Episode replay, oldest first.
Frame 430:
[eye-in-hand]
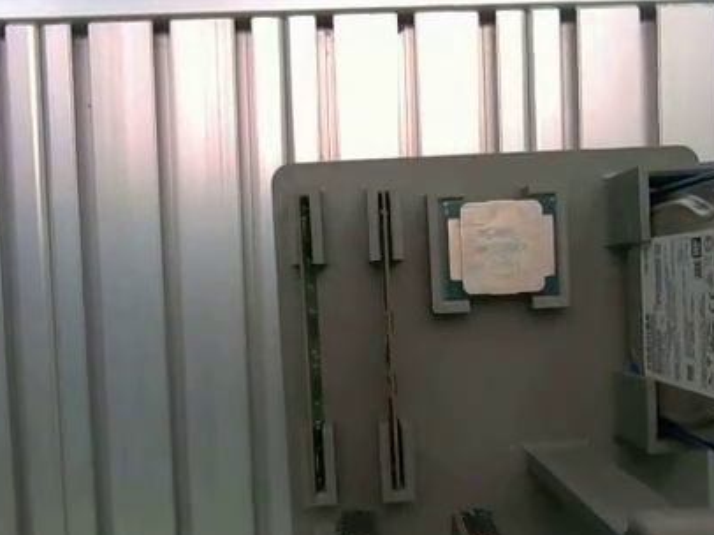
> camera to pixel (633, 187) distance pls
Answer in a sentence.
I'd say 0.302 metres.
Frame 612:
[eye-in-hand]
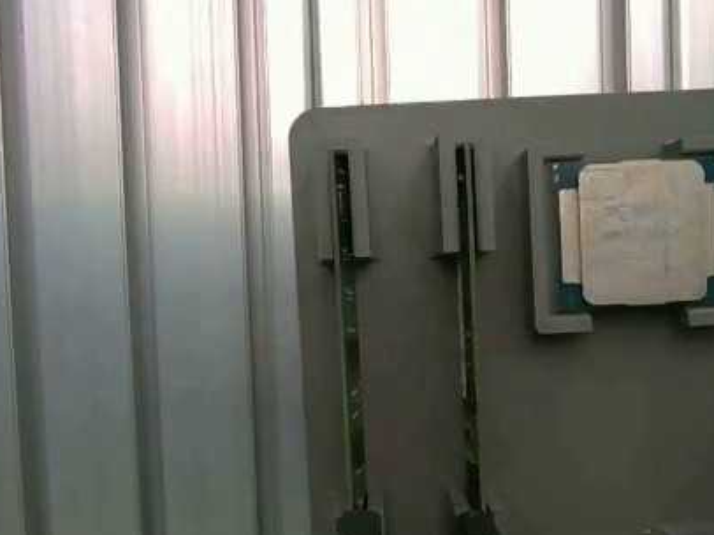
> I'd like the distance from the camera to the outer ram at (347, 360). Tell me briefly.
Approximately 0.201 metres.
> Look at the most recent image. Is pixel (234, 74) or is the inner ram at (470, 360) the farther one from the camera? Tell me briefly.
pixel (234, 74)
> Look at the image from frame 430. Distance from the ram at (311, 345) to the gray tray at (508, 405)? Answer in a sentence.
They're about 0.099 metres apart.
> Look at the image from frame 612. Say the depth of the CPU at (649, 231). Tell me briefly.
0.207 metres.
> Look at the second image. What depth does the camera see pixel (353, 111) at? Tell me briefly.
Somewhere near 0.224 metres.
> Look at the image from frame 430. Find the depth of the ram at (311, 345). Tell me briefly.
About 0.323 metres.
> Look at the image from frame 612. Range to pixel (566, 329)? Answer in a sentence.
Pixel (566, 329) sits about 0.210 metres away.
